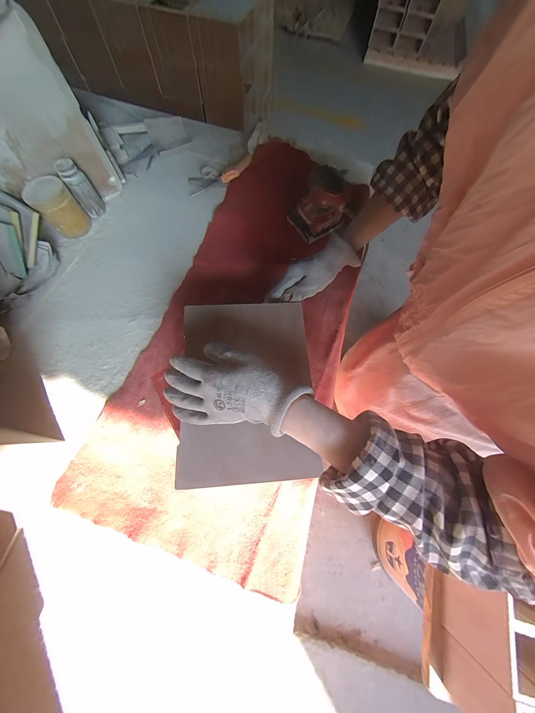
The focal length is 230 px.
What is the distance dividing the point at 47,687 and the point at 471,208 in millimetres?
808

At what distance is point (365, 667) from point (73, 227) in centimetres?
178.4

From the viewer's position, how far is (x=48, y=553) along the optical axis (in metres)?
0.37

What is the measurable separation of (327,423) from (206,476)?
7.08 inches

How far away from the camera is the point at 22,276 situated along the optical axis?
499 millimetres

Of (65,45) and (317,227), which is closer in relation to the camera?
(317,227)

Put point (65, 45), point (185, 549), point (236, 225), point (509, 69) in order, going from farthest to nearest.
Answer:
point (65, 45) > point (236, 225) > point (185, 549) > point (509, 69)

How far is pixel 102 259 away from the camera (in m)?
0.55

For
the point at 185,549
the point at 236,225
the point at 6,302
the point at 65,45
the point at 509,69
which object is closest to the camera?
the point at 509,69

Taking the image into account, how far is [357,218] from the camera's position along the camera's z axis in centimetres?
36.9

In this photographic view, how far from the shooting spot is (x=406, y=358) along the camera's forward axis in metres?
0.32

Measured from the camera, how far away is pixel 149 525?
14.59 inches

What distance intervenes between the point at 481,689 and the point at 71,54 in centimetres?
283.3

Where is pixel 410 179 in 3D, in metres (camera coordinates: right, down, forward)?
(0.192, -0.237, 0.304)

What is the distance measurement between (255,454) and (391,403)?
16.32 inches

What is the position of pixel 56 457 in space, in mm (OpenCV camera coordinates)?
(-380, 183, 408)

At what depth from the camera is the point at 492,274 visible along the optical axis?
0.17m

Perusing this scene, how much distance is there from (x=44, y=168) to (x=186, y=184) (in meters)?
0.31

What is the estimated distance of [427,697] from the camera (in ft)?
2.86

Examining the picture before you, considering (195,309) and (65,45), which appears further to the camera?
(65,45)

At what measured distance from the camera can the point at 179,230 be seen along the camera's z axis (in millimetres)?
597

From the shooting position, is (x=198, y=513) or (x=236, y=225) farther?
(x=236, y=225)

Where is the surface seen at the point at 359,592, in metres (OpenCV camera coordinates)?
(0.404, 1.041, 1.000)
